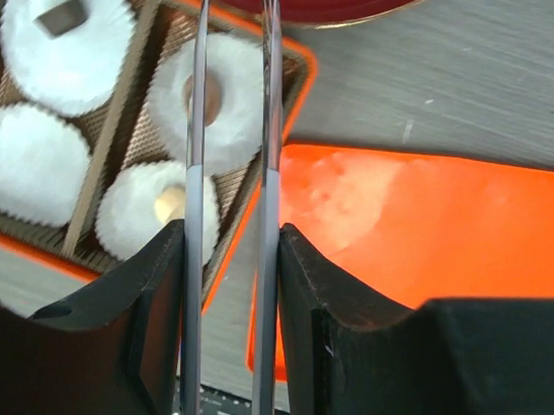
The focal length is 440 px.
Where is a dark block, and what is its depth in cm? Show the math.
Location: (63, 17)
Edges: (44, 28), (84, 6)
Size in pixels = sqrt((84 - 44)^2 + (28 - 6)^2) = 46 px
Physical size: about 3.0 cm
Distance = focal length * physical size / size in pixels = 440 * 3.0 / 46 = 28.7 cm
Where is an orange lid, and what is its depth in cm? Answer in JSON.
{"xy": [473, 223], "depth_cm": 32.7}
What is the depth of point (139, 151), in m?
0.324
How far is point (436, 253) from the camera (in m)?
0.335
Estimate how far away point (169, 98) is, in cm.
30.1
